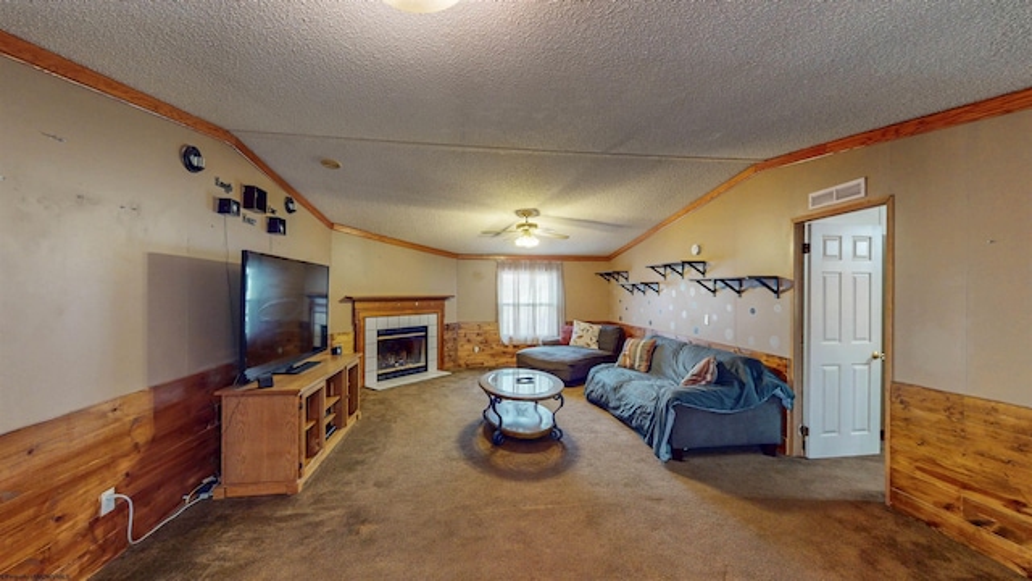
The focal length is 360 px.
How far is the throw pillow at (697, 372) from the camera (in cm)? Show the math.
Endpoints: (682, 379), (715, 379)
Real span: about 29.3 cm
Span in pixels = 715 - 682 = 33 px
Depth = focal length * real span / span in pixels = 360 * 29.3 / 33 = 319.6 cm
